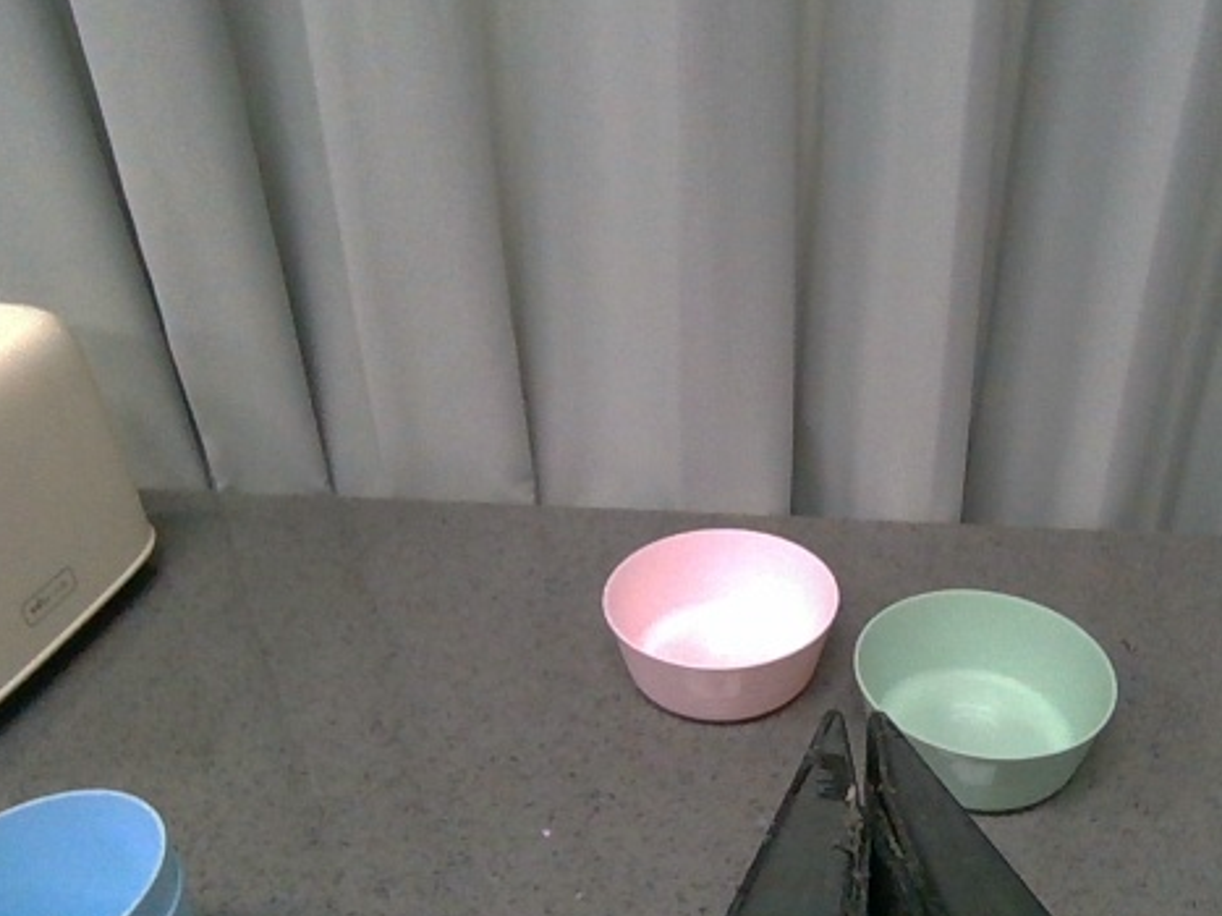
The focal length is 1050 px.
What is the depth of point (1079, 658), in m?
0.504
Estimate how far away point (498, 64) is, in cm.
57.5
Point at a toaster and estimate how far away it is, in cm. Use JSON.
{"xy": [27, 529], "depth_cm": 52.7}
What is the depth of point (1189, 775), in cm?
48.5
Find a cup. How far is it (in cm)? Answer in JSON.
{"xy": [87, 885], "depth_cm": 35.3}
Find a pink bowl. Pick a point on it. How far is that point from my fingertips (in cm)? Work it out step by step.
Where the fingertips would meet: at (823, 739), depth ≈ 10.0 cm
Pink bowl: at (720, 611), depth ≈ 59.1 cm
Ahead = object depth − fingertip depth = 59.1 − 10.0 = 49.1 cm
Right of the fingertips ≈ -2.0 cm
Down from the fingertips ≈ 3.8 cm
Distance = √(ahead² + right² + down²) = √(49.1² + (-2.0)² + 3.8²) = 49.3 cm
